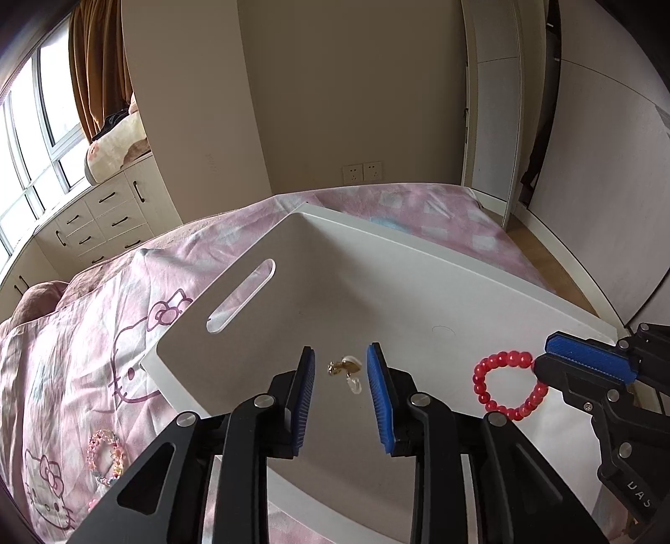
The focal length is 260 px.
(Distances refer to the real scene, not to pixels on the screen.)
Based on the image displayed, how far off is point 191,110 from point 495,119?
1377mm

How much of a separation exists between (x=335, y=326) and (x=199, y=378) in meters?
0.136

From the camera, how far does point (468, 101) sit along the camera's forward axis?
28.90 inches

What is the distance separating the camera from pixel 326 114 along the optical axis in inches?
30.40

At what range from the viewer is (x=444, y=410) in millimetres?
71

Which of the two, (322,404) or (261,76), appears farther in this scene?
(261,76)

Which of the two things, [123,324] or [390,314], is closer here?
[390,314]

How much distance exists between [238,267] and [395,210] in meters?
0.253

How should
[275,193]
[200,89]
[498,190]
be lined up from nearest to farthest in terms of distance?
1. [200,89]
2. [275,193]
3. [498,190]

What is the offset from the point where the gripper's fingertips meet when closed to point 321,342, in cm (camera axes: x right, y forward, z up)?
(-1.5, 11.0, -1.6)

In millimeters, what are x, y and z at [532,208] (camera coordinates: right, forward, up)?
(1149, 1144, 473)

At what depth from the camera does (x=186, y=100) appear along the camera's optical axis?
0.525m

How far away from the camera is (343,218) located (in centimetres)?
19.7

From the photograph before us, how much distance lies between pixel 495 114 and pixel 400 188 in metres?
1.166

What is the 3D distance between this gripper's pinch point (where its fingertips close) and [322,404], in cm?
9.5

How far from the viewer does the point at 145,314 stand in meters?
0.264

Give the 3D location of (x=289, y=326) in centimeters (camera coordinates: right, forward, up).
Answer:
(-4.8, 25.1, -3.7)

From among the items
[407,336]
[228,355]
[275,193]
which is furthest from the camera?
[275,193]

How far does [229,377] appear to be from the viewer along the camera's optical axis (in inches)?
7.96

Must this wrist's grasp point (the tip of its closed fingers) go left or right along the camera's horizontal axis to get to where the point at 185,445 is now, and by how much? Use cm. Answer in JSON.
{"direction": "left", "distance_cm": 4.4}

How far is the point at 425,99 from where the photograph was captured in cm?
77.7

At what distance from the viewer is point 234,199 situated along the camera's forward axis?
2.759 ft

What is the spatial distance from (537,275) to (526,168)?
1362 millimetres

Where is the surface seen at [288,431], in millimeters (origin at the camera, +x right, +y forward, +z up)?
(-16, 72, -46)

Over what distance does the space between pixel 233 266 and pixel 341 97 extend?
872 millimetres

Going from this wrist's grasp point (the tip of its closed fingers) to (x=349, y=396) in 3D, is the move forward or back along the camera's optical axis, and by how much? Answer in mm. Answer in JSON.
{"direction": "forward", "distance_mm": 72}
